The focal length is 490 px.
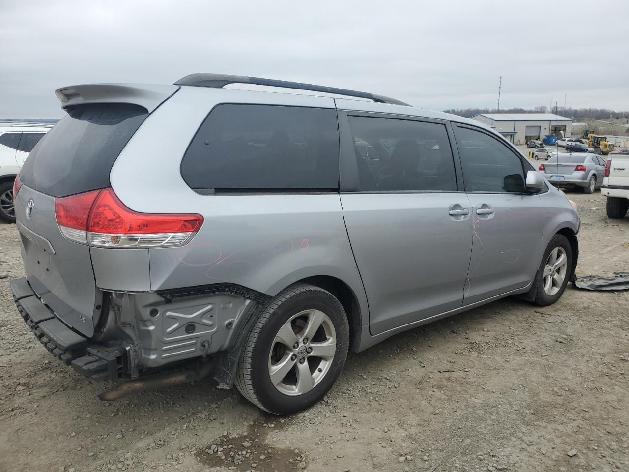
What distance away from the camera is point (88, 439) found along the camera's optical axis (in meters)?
2.63

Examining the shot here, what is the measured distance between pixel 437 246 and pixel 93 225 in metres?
2.20

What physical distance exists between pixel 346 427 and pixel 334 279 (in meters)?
0.84

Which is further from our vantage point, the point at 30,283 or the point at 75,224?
the point at 30,283

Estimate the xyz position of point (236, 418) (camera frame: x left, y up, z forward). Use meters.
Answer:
(0.45, -1.05, 2.84)

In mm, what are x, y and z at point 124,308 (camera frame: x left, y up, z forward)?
(861, -328, 2232)

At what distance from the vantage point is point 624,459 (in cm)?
254

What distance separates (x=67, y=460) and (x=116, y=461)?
0.80 feet

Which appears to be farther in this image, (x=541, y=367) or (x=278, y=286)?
(x=541, y=367)

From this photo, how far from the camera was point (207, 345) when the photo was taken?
2393mm

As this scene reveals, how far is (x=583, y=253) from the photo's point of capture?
24.7 feet

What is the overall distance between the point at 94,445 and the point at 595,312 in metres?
4.39

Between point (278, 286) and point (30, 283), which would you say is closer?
point (278, 286)

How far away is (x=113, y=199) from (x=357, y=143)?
1522mm

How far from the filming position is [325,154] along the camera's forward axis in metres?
2.89

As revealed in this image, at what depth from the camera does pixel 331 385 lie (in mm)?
2998

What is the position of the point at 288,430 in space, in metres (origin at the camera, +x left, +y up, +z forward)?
(0.14, -1.08, 2.74)

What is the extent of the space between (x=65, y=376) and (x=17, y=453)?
0.81 metres

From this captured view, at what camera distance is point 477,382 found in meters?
3.33

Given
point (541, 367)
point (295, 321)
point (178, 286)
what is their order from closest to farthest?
1. point (178, 286)
2. point (295, 321)
3. point (541, 367)

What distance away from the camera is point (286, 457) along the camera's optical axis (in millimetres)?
2506

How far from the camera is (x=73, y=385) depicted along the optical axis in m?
3.17

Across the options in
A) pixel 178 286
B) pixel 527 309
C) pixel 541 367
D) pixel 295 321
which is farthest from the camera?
pixel 527 309
